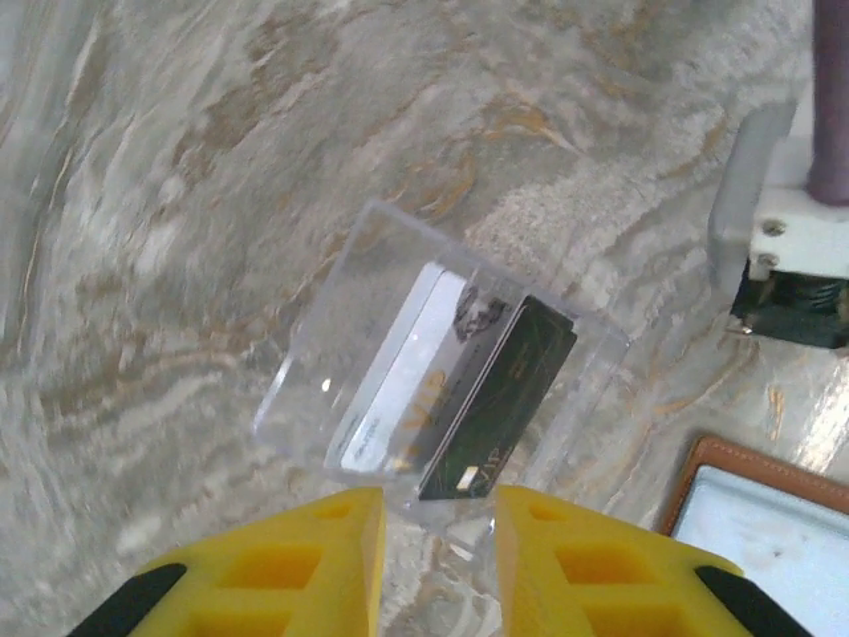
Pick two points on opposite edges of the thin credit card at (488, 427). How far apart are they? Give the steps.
Physical size: about 8.8 cm
Opposite edges: (449, 498), (554, 311)
Apparent size = sqrt((554 - 449)^2 + (498 - 311)^2) = 214 px
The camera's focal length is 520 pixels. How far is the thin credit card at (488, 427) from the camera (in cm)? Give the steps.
Depth = focal length * physical size / apparent size = 520 * 8.8 / 214 = 21.4 cm
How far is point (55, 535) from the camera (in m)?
0.292
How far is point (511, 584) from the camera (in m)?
0.074
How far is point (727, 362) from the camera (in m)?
0.227
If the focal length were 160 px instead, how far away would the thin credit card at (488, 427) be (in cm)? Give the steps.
Depth = focal length * physical size / apparent size = 160 * 8.8 / 214 = 6.6 cm
